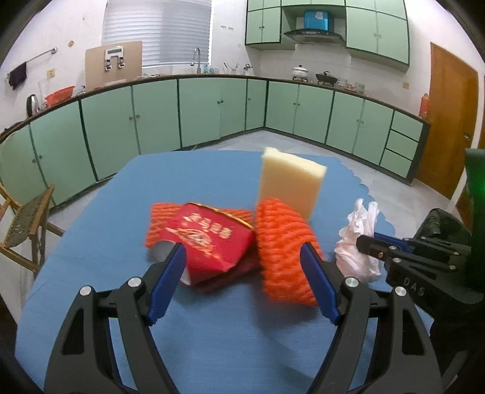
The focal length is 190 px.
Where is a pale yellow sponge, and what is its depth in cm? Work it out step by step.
Position in the image: (289, 185)
Opposite edges: (261, 174), (318, 194)
Apparent span = √((318 − 261)² + (194 − 174)²) = 60 px
Actual span ≈ 7.3 cm
Depth = focal length × actual span ÷ apparent span = 190 × 7.3 ÷ 60 = 23.1 cm
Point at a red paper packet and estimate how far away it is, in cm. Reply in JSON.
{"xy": [209, 239], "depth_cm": 17.7}
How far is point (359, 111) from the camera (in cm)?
160.3
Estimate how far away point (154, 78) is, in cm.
115.3
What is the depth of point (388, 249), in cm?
11.7
